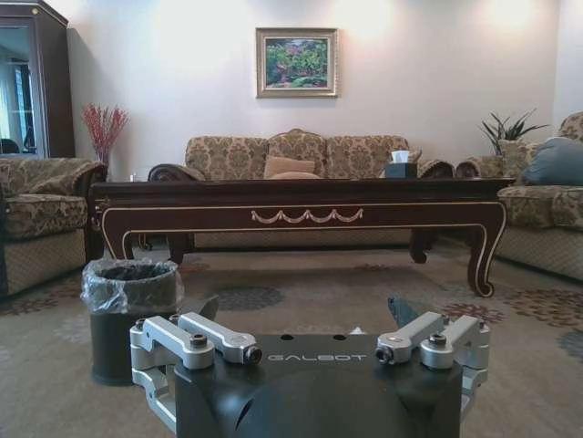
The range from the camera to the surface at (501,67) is 355.3 cm.
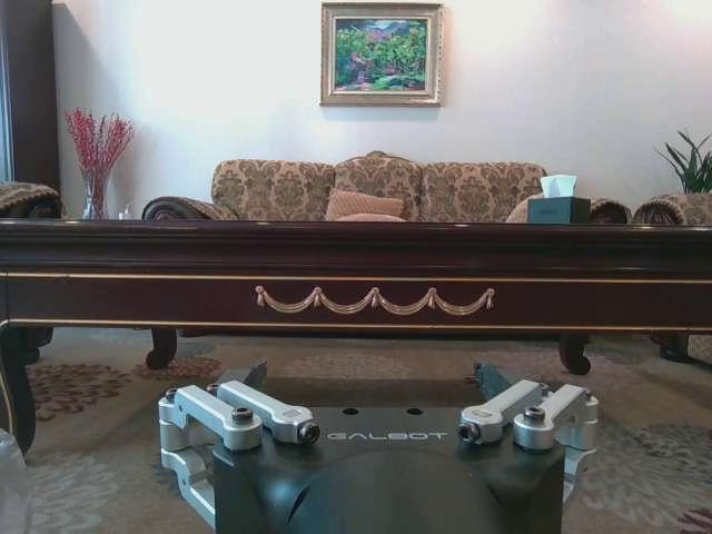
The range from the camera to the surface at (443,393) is 136.6 cm.
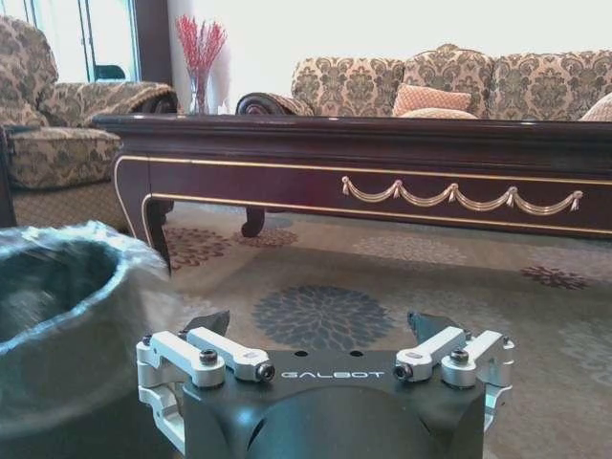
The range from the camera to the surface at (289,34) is 284.5 cm.
